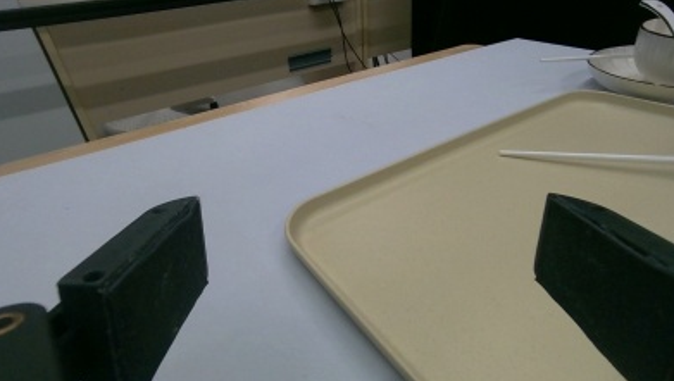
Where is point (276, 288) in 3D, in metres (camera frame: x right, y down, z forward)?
(-0.034, 0.055, 0.207)

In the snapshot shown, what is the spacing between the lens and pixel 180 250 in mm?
79

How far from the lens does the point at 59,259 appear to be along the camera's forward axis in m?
0.236

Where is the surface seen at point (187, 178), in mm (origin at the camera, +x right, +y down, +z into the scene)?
(-129, -10, 316)

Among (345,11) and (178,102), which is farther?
(345,11)

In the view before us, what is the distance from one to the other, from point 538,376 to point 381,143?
0.232 metres

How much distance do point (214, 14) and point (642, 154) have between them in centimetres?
128.6

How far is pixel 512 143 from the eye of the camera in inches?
13.08

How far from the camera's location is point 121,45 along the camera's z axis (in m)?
1.148

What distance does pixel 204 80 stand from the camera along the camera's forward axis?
1329 mm

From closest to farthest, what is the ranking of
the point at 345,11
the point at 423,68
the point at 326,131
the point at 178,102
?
1. the point at 326,131
2. the point at 423,68
3. the point at 178,102
4. the point at 345,11

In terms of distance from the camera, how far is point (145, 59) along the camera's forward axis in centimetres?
120.1

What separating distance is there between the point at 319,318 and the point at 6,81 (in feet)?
4.100

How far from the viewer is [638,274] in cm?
6.8

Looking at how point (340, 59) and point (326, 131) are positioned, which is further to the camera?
point (340, 59)

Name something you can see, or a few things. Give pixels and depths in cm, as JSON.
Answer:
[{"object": "chopstick", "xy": [595, 157], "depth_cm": 30.1}]

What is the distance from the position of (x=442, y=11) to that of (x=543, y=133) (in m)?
1.191

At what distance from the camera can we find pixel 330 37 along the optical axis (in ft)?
4.947
